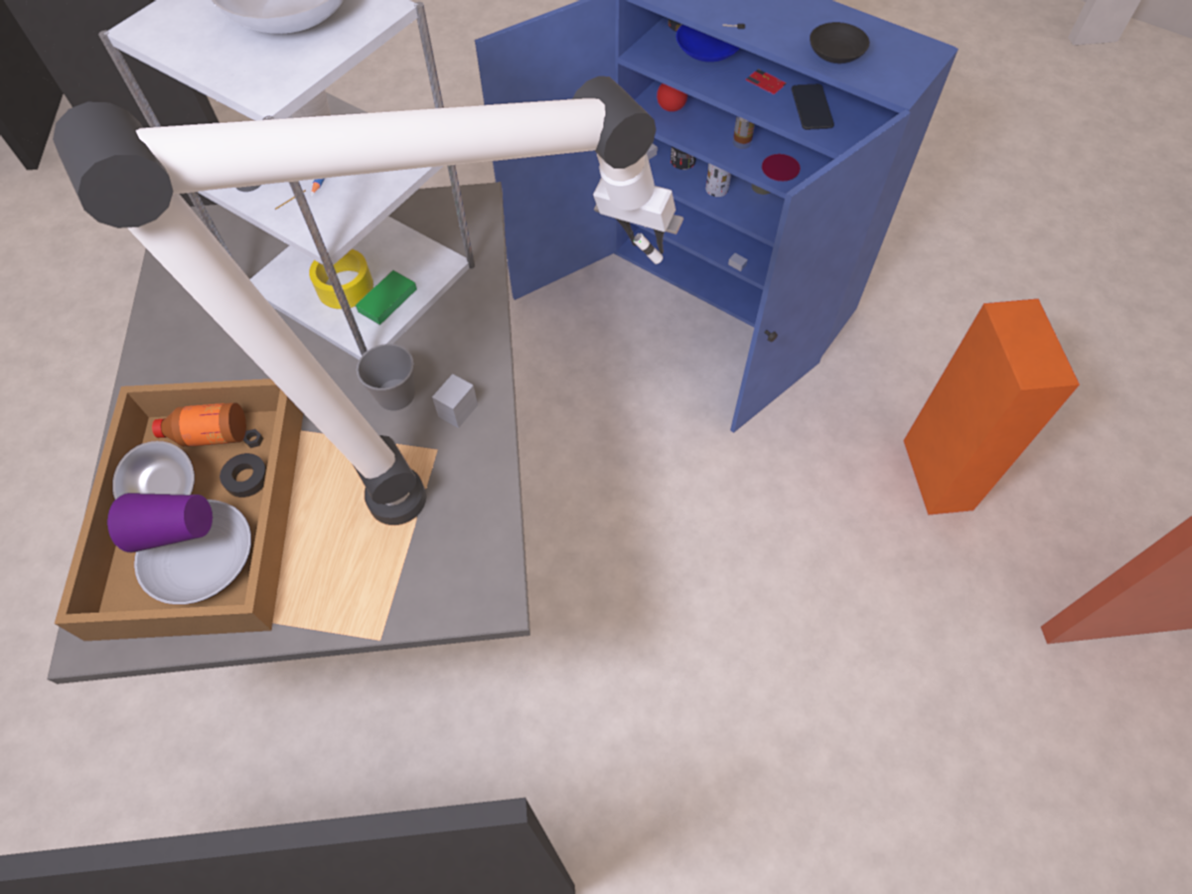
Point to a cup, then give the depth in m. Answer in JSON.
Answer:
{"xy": [387, 373], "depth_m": 1.378}

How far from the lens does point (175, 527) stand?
3.688 feet

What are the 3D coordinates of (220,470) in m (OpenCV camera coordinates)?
(-0.584, 0.036, 1.309)

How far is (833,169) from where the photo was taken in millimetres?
1663

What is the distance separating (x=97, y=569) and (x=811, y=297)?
1.60m

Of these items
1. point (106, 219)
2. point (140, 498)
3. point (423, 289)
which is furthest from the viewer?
point (423, 289)

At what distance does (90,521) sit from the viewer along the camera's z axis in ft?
3.89

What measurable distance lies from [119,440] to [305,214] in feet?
1.56

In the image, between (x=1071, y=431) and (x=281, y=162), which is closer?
(x=281, y=162)

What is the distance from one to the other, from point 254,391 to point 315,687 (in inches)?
38.51

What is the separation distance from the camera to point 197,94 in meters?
2.30

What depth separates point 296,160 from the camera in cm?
72.3

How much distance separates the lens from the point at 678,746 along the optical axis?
194.1cm

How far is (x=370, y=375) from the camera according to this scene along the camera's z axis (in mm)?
1349

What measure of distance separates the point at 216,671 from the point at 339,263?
3.725ft

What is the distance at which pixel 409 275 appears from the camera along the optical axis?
58.72 inches

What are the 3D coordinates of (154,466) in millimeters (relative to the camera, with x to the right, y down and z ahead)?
(-657, 29, 1256)
